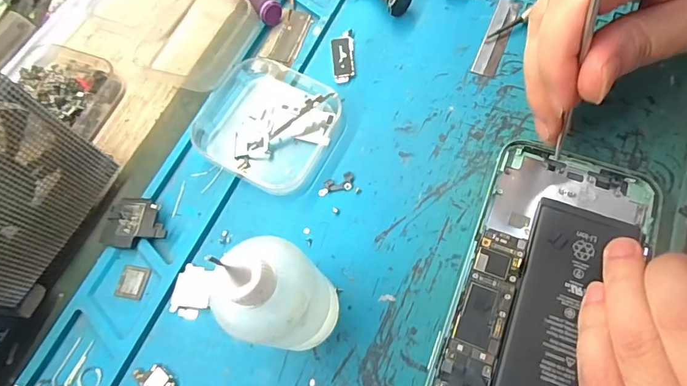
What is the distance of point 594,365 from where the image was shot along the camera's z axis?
15.1cm

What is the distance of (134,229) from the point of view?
0.219 metres

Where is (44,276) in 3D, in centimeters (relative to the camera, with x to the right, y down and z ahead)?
(-13.9, 3.9, 21.9)

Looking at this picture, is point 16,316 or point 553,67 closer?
point 553,67

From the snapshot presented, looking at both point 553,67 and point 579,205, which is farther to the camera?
point 579,205

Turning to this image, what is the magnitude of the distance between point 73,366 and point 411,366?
14.8 centimetres

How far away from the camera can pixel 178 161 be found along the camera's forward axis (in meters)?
0.238

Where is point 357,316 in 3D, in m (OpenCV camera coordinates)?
(0.007, 0.055, 0.197)

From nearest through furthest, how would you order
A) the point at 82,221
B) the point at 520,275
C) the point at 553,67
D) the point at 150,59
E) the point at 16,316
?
the point at 553,67
the point at 520,275
the point at 16,316
the point at 82,221
the point at 150,59

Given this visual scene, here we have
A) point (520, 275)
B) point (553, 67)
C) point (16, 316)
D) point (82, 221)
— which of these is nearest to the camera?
point (553, 67)

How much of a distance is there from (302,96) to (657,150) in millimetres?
182

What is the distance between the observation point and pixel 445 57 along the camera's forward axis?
9.56 inches

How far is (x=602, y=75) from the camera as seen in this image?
0.149 m

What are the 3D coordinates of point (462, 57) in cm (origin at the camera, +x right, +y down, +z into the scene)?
(6.8, -7.6, 24.1)

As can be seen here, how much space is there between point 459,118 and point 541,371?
0.124 metres

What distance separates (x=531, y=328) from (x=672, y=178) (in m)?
0.101

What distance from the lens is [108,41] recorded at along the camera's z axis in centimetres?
28.9

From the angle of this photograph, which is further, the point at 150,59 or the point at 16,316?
the point at 150,59

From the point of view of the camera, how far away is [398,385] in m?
0.184

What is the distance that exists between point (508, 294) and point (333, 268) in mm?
79

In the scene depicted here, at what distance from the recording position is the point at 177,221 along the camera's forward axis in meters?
0.228

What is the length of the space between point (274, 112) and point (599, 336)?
0.593 ft

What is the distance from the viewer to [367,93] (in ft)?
0.792
